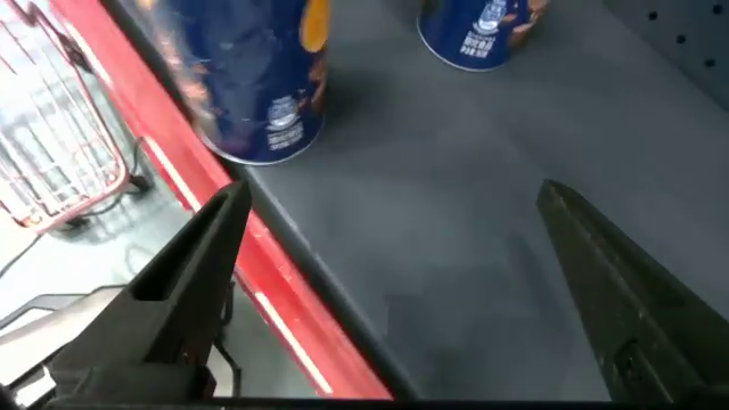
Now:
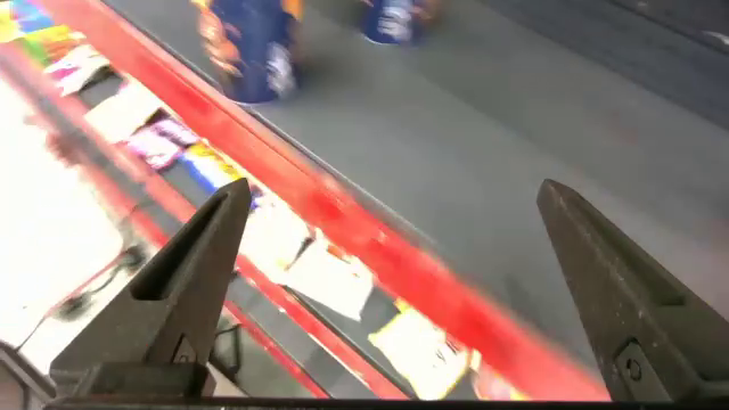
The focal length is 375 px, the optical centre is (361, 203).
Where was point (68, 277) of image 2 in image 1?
[69, 197]
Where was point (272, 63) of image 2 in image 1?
[279, 122]
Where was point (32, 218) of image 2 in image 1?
[36, 126]
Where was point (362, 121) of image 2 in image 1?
[403, 206]
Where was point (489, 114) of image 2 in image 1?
hidden
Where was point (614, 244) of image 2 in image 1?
on the gripper
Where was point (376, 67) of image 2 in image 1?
[438, 108]
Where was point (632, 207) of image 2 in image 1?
out of view
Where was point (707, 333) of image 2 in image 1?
on the gripper
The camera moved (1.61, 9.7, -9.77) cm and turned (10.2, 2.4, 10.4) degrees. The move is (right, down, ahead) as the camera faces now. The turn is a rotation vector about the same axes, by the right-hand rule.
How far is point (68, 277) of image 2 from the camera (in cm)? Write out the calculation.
Same point in image 1: (69, 197)
Lens distortion: small
Corrected for the turn = (69, 197) rotated by (-10.2, -2.4, -10.4) degrees = (45, 323)
Parallax in y = 323 − 277 = 46 px
Pixels from centre = 323 − 203 = 120 px
Depth = (focal length × move down − pixels from centre × move ahead) / parallax = (375 × 9.7 − 120 × (-9.77)) / 46 = (3637.5 − (-1172.4)) / 46 = 4809.9 / 46 = 104.6 cm
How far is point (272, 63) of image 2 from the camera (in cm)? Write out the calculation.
Same point in image 1: (279, 122)
Lens distortion: small
Corrected for the turn = (279, 122) rotated by (-10.2, -2.4, -10.4) degrees = (257, 206)
Parallax in y = 206 − 63 = 143 px
Pixels from centre = 206 − 203 = 3 px
Depth = (focal length × move down − pixels from centre × move ahead) / parallax = (375 × 9.7 − 3 × (-9.77)) / 143 = (3637.5 − (-29.31)) / 143 = 3666.81 / 143 = 25.6 cm
